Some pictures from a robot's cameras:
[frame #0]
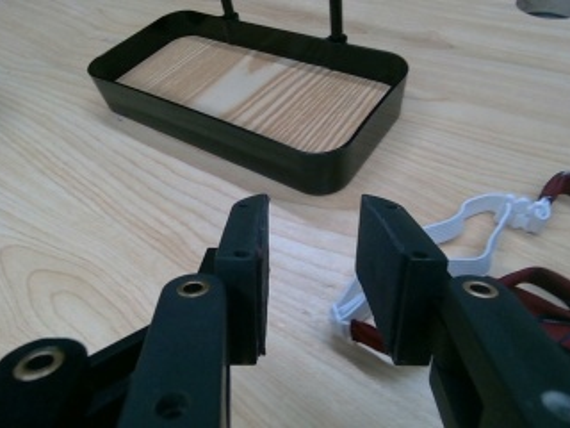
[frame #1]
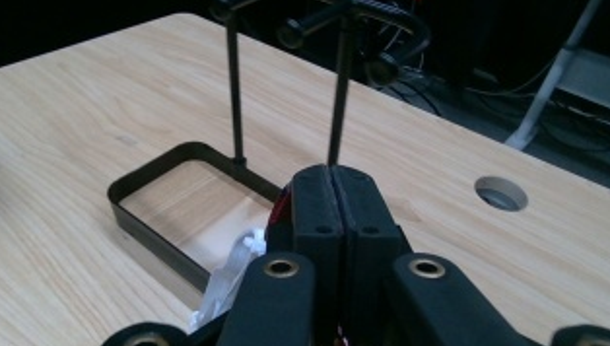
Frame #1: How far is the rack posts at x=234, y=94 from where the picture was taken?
~315 mm
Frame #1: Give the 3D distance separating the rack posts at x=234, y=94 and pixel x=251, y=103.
~177 mm
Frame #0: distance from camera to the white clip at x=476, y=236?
~179 mm
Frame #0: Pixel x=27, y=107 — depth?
~297 mm
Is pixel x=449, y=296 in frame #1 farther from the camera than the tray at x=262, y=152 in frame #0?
no
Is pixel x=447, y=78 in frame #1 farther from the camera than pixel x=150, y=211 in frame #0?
yes
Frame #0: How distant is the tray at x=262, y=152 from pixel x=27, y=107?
~218 mm
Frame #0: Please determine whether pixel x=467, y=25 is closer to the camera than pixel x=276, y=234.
no
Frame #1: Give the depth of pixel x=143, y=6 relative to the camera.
~1223 mm
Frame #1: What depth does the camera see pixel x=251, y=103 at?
~490 mm
